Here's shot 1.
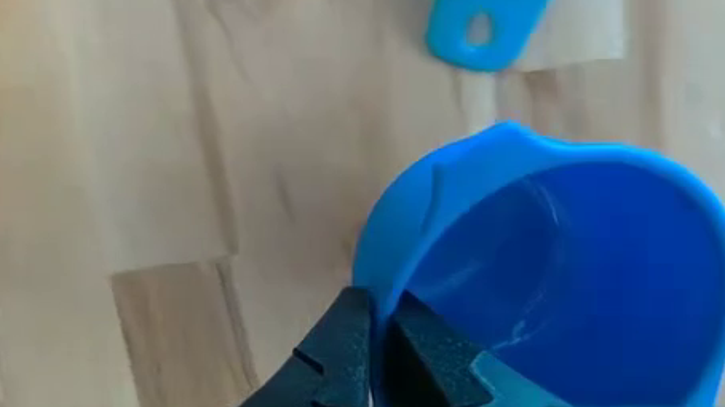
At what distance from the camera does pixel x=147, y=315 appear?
166 mm

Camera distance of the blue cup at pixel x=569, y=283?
141 mm

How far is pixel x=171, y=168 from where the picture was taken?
162 mm

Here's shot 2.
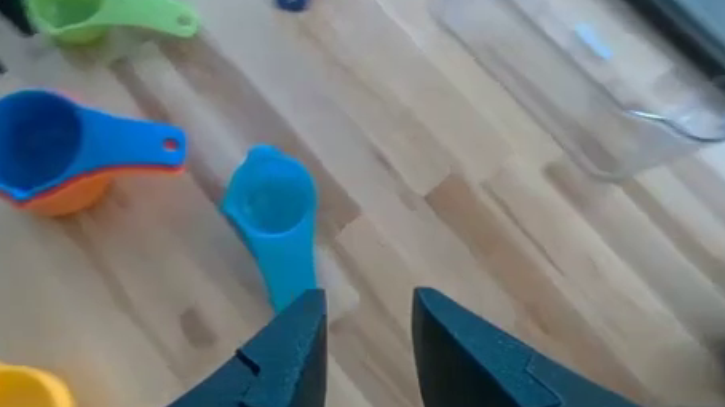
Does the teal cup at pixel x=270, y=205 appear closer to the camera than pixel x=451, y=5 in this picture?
yes

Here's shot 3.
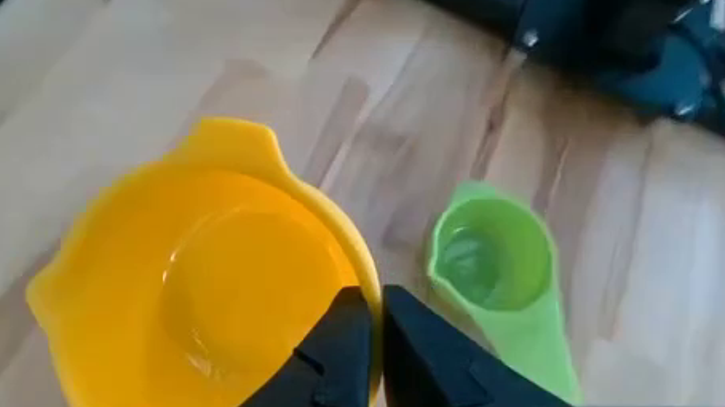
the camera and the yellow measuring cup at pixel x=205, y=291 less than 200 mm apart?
yes

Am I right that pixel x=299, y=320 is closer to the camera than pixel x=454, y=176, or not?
yes

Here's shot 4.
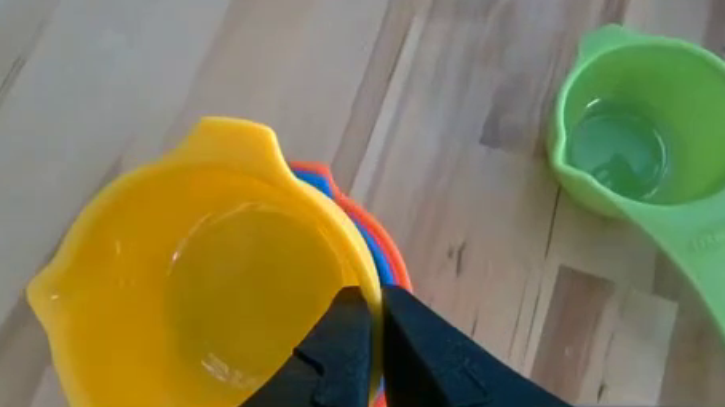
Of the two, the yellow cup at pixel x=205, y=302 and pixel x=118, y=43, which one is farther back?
pixel x=118, y=43

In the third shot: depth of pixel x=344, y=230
102 mm

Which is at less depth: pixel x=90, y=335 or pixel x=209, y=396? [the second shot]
pixel x=209, y=396

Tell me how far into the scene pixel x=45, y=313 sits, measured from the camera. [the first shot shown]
162 mm

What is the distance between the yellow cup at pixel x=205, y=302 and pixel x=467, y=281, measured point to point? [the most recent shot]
114 mm

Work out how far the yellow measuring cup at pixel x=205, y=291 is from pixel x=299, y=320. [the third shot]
25 mm

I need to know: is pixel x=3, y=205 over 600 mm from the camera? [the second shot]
no

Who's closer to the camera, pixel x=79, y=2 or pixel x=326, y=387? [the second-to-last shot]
pixel x=326, y=387

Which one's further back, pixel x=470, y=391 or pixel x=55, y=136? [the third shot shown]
pixel x=55, y=136

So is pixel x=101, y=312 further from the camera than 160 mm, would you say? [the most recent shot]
no

